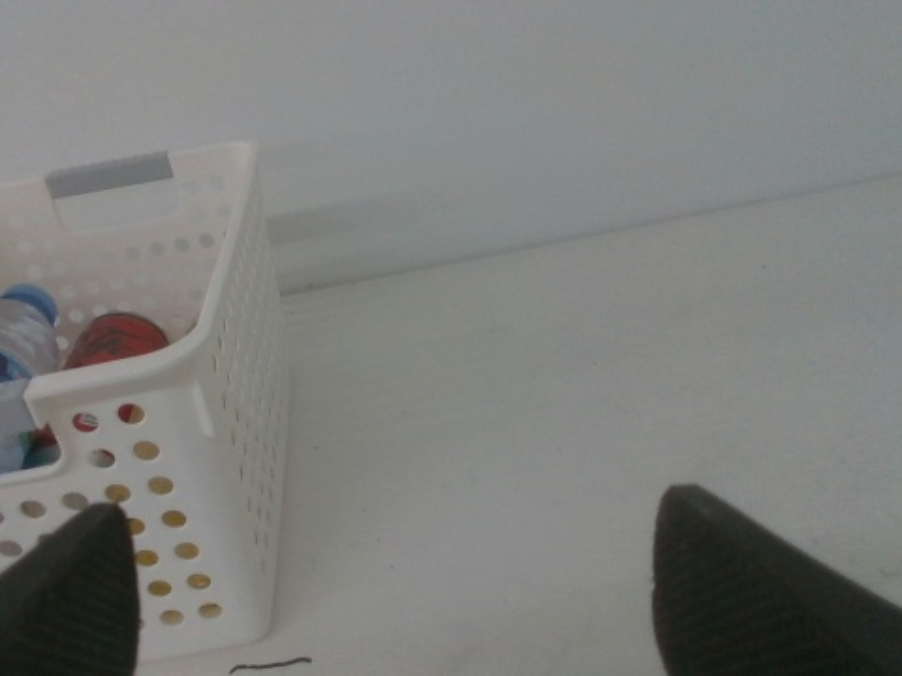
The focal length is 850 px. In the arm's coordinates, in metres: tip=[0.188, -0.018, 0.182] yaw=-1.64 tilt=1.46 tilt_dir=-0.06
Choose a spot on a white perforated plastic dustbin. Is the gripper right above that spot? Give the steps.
White perforated plastic dustbin: at (228, 402)
Spot straight below the gripper: below the picture
Error right in the picture: about -0.067 m
Error up in the picture: about 0.173 m
Picture right, in the arm's axes = (cos(yaw), sin(yaw)) = (cos(-1.64), sin(-1.64)) = (-0.069, -0.998)
Picture up, in the arm's axes = (-sin(yaw), cos(yaw)) = (0.998, -0.069)
Move = error right * picture right + error up * picture up = -0.067 * (-0.069, -0.998) + 0.173 * (0.998, -0.069) = (0.177, 0.055) m
New position = tip + move = (0.188, -0.018) + (0.177, 0.055) = (0.365, 0.037) m
Length of the move = sqrt(0.177^2 + 0.055^2) = 0.185 m
Lined up (within 0.02 m)? 0.185 >= 0.02, so no
